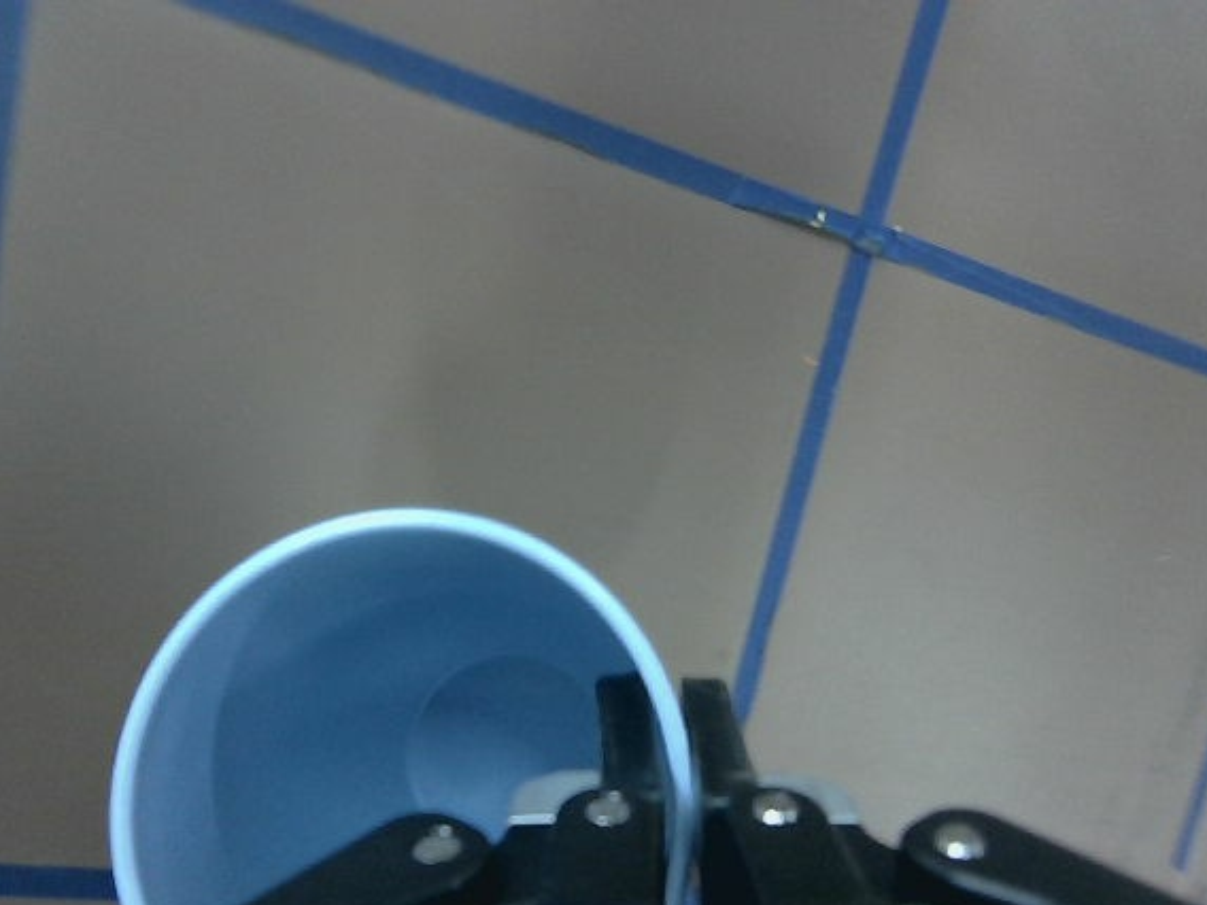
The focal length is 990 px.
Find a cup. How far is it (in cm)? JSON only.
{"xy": [394, 663], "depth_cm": 20.9}
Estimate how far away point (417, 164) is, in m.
0.267
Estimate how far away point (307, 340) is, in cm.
26.4
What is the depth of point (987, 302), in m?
0.348
